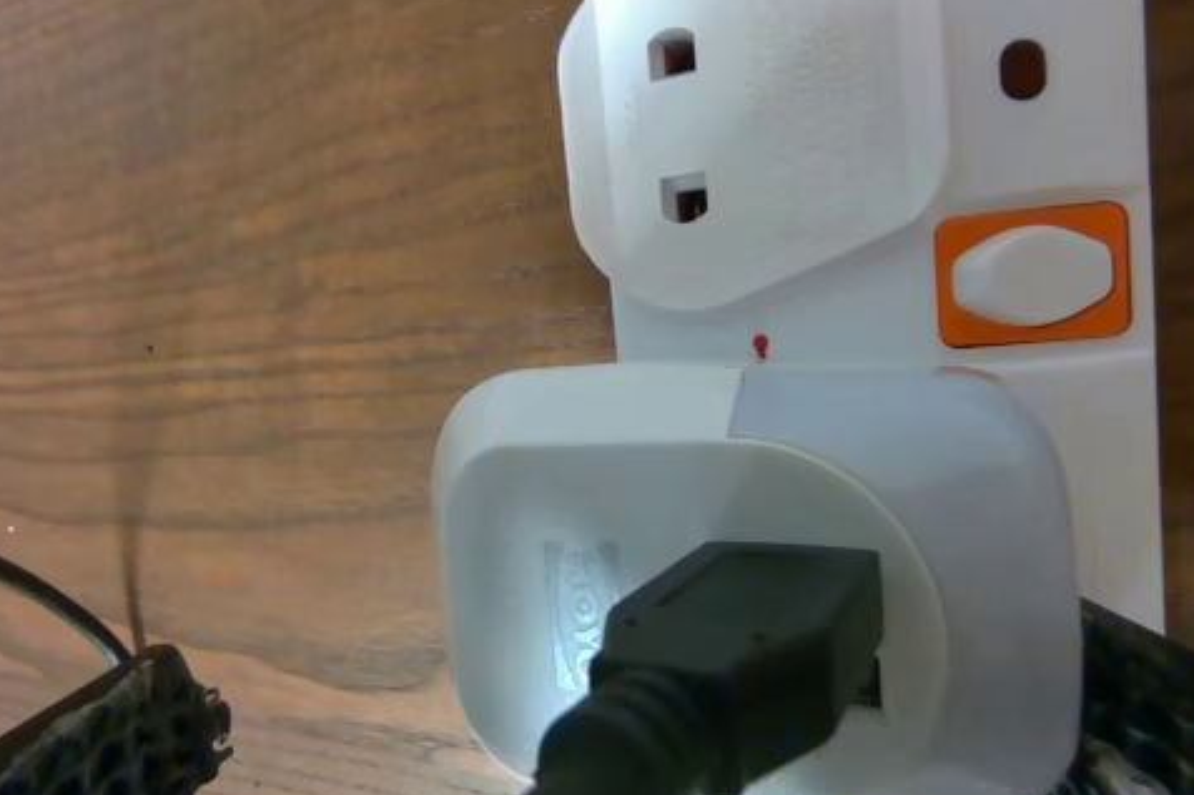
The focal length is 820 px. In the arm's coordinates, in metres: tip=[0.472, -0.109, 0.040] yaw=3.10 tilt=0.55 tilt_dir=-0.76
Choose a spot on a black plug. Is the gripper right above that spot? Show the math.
Black plug: at (731, 668)
Going straight down, the gripper lands at: (575, 690)
Error right in the image ≈ 0.027 m
Error up in the image ≈ 0.023 m
Image right, in the arm's axes = (cos(yaw), sin(yaw)) = (cos(3.10), sin(3.10)) = (-0.999, 0.042)
Image up, in the arm's axes = (-sin(yaw), cos(yaw)) = (-0.042, -0.999)
Move = error right × image right + error up × image up = 0.027 × (-0.999, 0.042) + 0.023 × (-0.042, -0.999) = (-0.028, -0.022) m
Target = tip + move = (0.472, -0.109) + (-0.028, -0.022) = (0.444, -0.131) m
Distance to move = √((-0.028)² + (-0.022)²) = 0.036 m
Lined up (within 0.02 m)? 0.036 ≥ 0.02, so no
